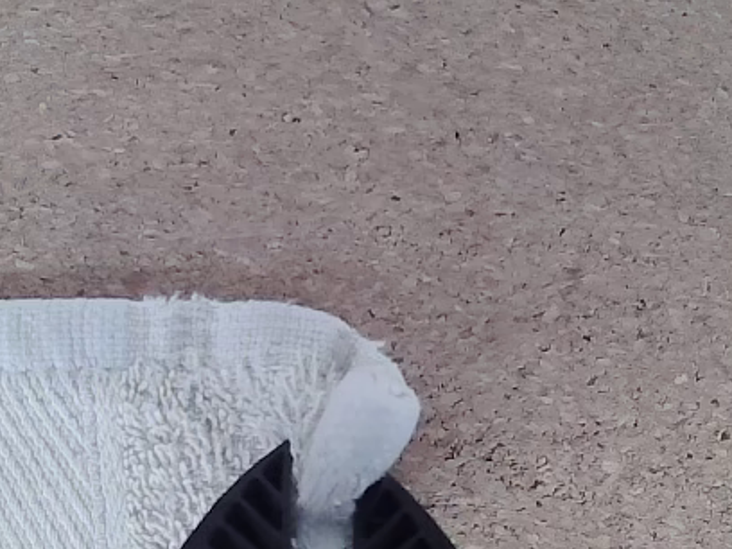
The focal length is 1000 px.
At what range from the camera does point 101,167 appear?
0.127 metres

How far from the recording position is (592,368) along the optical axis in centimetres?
12.8

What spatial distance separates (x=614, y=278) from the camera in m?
0.129

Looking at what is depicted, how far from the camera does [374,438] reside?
0.401 ft

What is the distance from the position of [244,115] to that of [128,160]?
0.054ft

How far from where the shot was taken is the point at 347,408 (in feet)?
0.402

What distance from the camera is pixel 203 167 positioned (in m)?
0.127

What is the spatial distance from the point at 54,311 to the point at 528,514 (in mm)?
67

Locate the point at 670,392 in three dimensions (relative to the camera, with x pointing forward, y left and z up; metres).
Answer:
(0.128, -0.041, -0.015)

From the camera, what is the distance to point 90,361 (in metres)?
0.122

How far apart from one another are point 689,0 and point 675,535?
7.7 cm

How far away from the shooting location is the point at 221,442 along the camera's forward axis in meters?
0.123

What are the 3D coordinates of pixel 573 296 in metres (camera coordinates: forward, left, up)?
(0.129, -0.027, -0.003)

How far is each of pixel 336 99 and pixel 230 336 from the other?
0.034 metres

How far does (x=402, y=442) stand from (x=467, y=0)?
0.061 m

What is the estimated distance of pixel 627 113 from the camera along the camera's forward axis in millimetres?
132

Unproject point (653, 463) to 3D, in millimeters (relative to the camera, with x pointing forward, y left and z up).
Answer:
(128, -39, -25)

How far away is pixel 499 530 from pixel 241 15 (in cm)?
7.7
